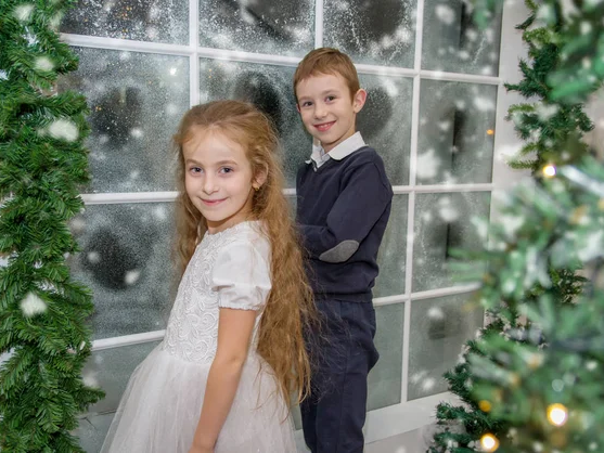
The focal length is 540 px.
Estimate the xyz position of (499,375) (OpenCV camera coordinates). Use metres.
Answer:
(0.21, 0.16, 0.56)

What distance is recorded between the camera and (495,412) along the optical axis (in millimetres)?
542

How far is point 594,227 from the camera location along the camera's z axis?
0.48 metres

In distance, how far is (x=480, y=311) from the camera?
2176 millimetres

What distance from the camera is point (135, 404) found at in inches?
46.6

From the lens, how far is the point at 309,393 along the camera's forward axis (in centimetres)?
137

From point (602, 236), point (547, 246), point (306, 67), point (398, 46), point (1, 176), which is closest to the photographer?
point (602, 236)

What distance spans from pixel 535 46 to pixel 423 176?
55cm

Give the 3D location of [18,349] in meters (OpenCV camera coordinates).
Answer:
(-0.61, 0.27, 1.15)

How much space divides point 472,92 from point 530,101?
0.24 metres

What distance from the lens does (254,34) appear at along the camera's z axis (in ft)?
5.14

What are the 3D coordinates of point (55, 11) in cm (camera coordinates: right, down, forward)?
(-51, -44, 110)

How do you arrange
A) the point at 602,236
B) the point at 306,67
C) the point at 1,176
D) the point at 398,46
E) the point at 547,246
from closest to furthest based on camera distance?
the point at 602,236, the point at 547,246, the point at 1,176, the point at 306,67, the point at 398,46

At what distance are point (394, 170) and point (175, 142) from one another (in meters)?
0.87

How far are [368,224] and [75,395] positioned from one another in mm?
799

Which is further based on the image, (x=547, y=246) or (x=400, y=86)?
(x=400, y=86)

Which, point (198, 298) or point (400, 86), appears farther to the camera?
point (400, 86)

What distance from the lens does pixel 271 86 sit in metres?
1.61

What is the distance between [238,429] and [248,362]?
14cm

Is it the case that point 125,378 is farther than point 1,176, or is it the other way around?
point 125,378

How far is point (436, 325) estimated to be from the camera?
6.87ft

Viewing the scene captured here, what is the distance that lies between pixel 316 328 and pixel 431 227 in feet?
2.59

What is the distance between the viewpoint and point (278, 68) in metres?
1.61
